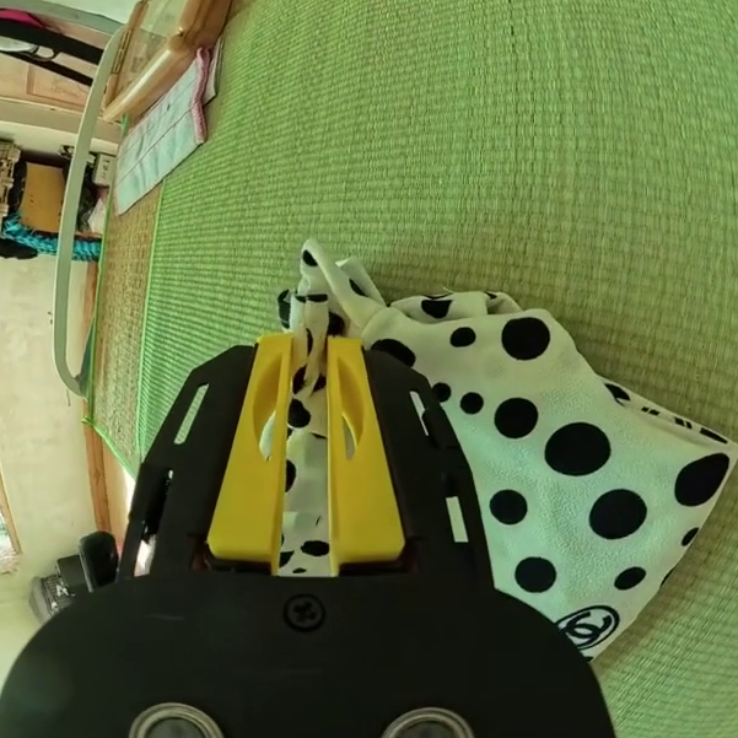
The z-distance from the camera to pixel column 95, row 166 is 1.4m.
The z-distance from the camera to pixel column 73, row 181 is 0.5m.
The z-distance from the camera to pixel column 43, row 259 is 1.8m.
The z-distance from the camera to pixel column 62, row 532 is 2.4m.
